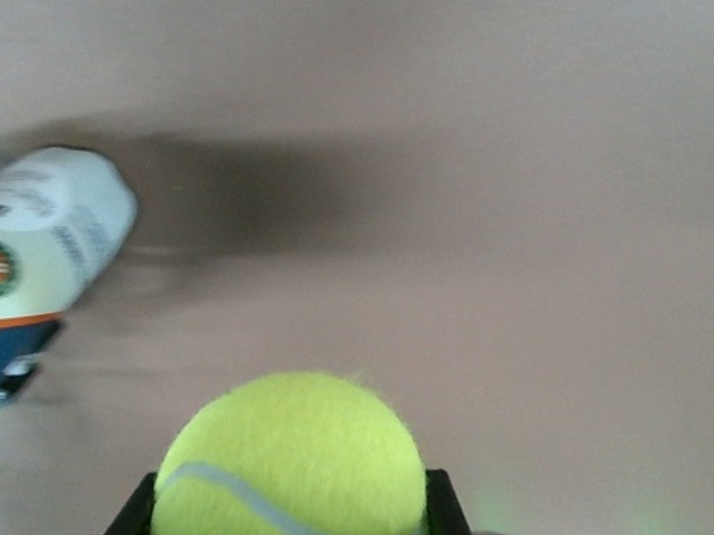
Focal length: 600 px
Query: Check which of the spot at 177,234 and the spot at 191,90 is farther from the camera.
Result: spot at 177,234
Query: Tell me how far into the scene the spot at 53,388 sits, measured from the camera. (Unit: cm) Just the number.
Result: 49.8
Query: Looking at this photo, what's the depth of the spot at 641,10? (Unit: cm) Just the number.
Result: 26.8
